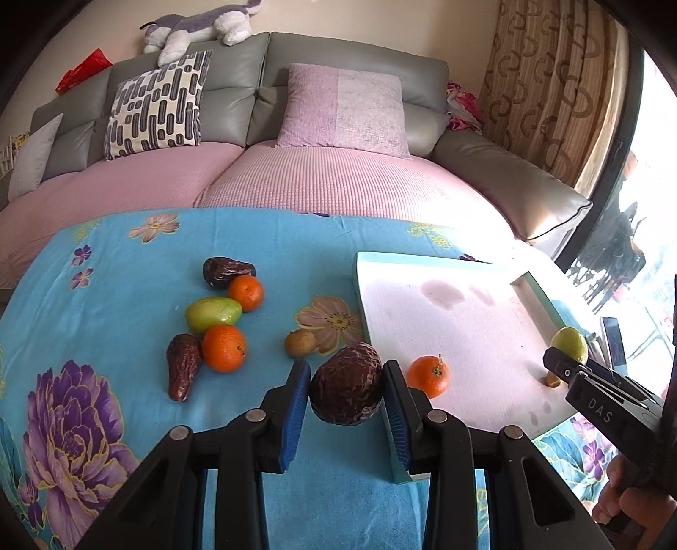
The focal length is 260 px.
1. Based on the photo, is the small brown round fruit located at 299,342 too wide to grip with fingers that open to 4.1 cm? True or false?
false
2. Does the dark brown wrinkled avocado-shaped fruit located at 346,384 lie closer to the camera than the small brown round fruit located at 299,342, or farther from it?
closer
